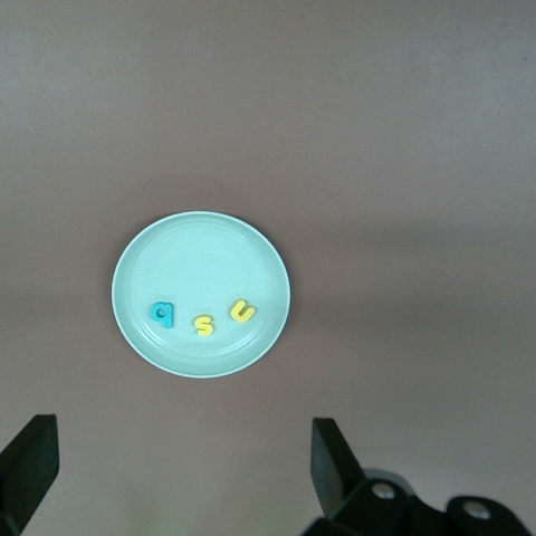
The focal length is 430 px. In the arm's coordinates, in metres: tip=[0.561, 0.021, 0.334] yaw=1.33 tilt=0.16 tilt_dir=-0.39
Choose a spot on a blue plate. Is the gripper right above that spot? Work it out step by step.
Blue plate: at (195, 267)
Spot straight below the gripper: (210, 242)
Error right in the image ≈ -0.018 m
Error up in the image ≈ -0.028 m
Image right, in the arm's axes = (cos(yaw), sin(yaw)) = (cos(1.33), sin(1.33)) = (0.238, 0.971)
Image up, in the arm's axes = (-sin(yaw), cos(yaw)) = (-0.971, 0.238)
Move = error right × image right + error up × image up = -0.018 × (0.238, 0.971) + (-0.028) × (-0.971, 0.238) = (0.023, -0.024) m
Target = tip + move = (0.561, 0.021) + (0.023, -0.024) = (0.584, -0.003) m
Distance to move = √(0.023² + (-0.024)²) = 0.033 m
Lined up (within 0.02 m)? 0.033 ≥ 0.02, so no
